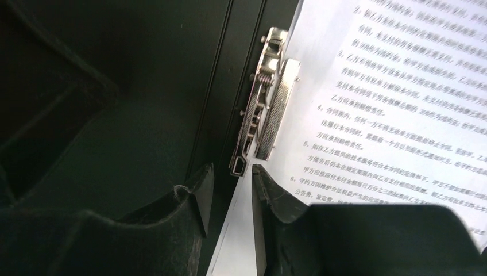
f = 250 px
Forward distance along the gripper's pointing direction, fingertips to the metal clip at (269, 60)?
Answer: Roughly 0.057 meters.
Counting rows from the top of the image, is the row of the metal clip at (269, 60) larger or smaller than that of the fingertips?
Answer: The row number is smaller for the metal clip at (269, 60).
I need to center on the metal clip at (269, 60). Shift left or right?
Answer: Looks like right.
